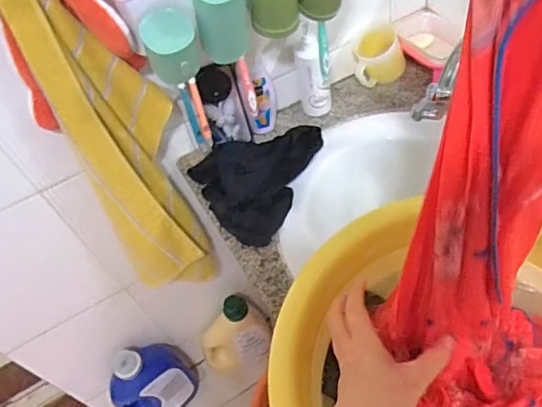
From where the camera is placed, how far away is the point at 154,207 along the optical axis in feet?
2.956

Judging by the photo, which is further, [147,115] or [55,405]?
[55,405]

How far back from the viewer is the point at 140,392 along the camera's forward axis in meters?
1.289

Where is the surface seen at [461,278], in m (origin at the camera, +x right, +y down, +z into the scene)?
(0.139, 0.055, 0.356)

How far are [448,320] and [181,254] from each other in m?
0.684

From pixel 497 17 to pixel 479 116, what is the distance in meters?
0.053

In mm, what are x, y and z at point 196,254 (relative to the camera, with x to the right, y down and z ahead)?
(-147, 101, 1050)

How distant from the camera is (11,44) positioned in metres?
0.654

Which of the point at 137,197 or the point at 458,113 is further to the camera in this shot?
the point at 137,197

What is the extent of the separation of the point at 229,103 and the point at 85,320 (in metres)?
0.598

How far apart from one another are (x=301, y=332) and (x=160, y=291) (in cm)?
73.8

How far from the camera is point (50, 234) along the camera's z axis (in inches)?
37.43

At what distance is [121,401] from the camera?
130.3 centimetres

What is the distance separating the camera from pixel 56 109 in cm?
72.2

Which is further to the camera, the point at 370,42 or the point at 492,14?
the point at 370,42

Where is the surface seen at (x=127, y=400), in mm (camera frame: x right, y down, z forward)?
(-347, 485, 1308)

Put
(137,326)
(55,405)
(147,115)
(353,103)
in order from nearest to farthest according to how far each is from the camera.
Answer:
(147,115), (353,103), (137,326), (55,405)

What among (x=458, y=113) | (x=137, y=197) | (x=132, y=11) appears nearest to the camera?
(x=458, y=113)

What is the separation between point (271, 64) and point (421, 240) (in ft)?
2.067

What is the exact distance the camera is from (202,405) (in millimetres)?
1410

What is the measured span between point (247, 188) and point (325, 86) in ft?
0.845

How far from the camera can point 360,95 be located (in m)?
0.983

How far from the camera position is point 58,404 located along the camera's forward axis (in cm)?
143.8
